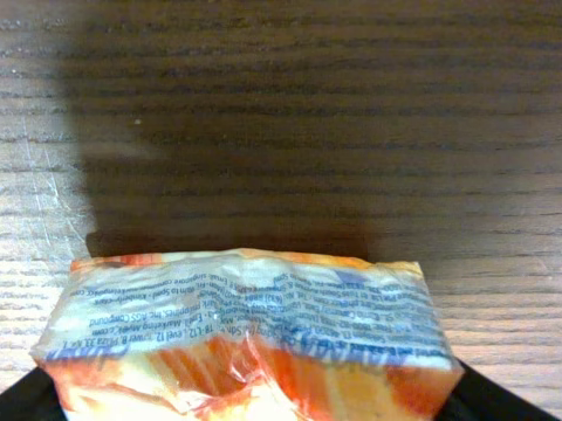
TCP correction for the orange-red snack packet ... 0 cm to the right / 3 cm up
